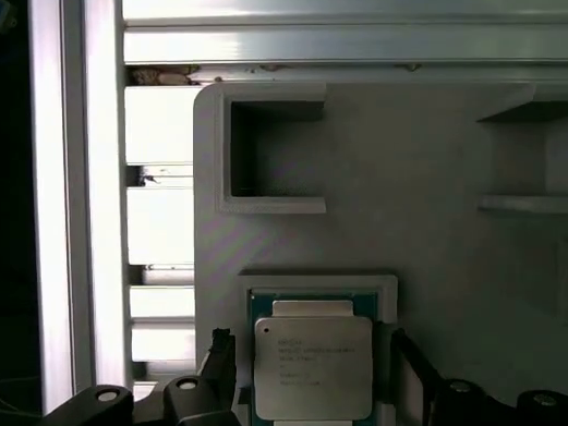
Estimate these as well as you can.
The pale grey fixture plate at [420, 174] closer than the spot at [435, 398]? no
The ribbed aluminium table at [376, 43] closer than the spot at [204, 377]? no
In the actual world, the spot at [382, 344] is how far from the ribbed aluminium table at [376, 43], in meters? Somewhere around 0.116m.
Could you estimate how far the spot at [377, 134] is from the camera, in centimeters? Roughly 16.3cm from the viewpoint.
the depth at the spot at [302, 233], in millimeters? 166mm from the camera.
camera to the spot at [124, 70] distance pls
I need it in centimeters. 17.2cm from the camera.
